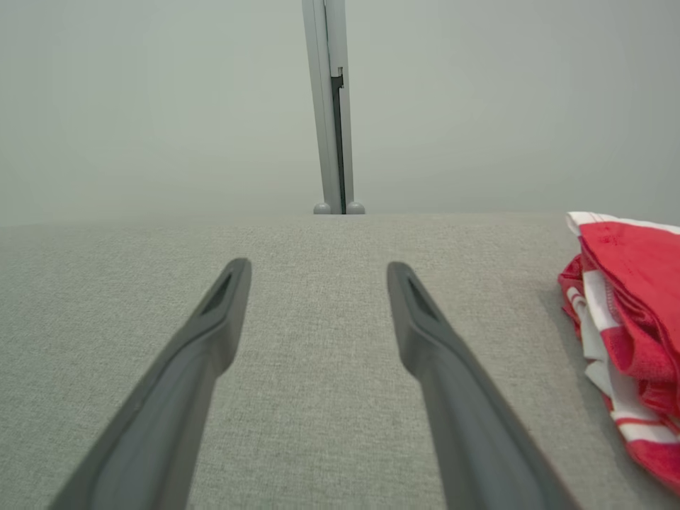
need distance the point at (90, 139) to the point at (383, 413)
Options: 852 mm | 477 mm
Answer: 852 mm
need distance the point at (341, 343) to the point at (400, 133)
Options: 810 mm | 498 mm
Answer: 498 mm
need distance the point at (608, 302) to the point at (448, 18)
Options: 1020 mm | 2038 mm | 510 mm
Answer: 510 mm
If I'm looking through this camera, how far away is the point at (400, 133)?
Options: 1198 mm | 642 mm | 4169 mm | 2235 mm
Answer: 642 mm
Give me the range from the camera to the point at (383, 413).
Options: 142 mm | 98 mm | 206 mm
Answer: 206 mm
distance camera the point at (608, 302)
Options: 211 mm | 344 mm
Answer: 211 mm
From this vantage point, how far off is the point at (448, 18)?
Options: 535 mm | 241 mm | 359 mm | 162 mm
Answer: 535 mm
